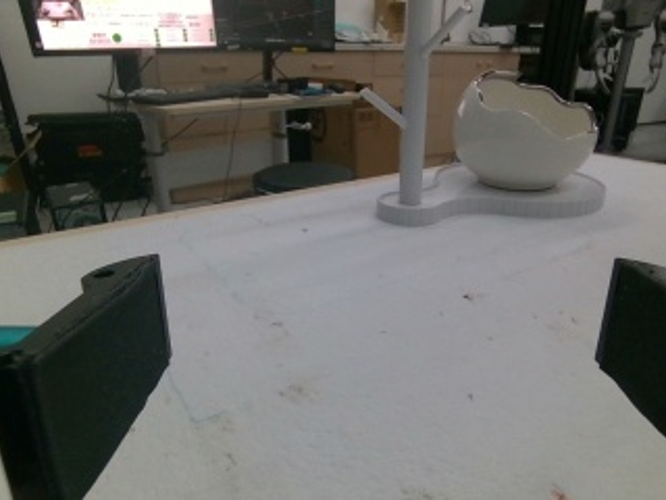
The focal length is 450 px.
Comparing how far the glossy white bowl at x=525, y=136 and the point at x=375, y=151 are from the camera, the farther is the point at x=375, y=151.
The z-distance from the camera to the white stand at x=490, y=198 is 41.5 centimetres.
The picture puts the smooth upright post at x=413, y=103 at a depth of 36.7 centimetres.
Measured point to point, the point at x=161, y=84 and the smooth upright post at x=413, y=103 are 229.1 centimetres apart.
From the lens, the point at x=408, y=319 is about 25.3 centimetres away.
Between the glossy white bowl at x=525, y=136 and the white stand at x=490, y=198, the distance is 6.2 centimetres.
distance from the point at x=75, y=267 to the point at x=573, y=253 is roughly 36.1 centimetres
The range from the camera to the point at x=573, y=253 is 33.5 centimetres.
